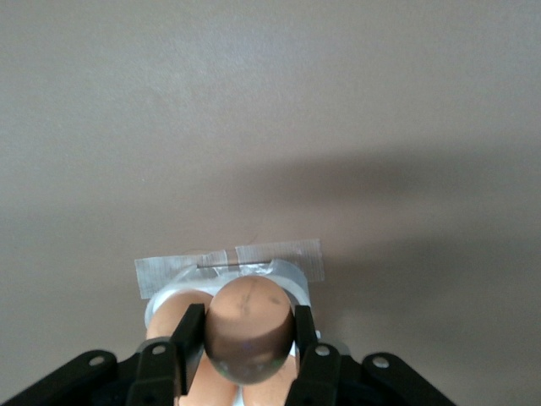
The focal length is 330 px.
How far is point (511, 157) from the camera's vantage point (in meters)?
0.193

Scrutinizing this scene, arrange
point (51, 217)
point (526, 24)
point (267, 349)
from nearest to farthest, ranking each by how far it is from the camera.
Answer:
point (267, 349)
point (526, 24)
point (51, 217)

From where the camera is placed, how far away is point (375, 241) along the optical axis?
0.694 ft

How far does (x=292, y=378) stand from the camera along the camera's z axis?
0.179 metres

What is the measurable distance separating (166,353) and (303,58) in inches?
6.57

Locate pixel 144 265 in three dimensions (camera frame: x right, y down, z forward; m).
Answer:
(-0.090, 0.043, 0.229)

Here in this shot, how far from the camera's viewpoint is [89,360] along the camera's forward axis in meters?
0.106

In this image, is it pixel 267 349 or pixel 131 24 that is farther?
pixel 131 24

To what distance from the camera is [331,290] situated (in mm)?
222

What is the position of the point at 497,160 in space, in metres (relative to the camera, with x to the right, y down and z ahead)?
(0.135, -0.026, 0.194)

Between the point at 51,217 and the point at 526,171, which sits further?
the point at 51,217

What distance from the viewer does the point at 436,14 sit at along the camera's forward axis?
180 mm

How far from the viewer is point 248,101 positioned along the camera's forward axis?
0.199 m

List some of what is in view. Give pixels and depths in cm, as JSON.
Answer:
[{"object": "smooth egg", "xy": [249, 325], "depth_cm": 14.1}, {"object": "carton", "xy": [292, 274], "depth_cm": 20.5}]

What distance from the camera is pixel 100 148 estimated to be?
21.3 cm

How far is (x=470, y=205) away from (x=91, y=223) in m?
0.250

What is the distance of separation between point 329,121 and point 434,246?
10.5 centimetres
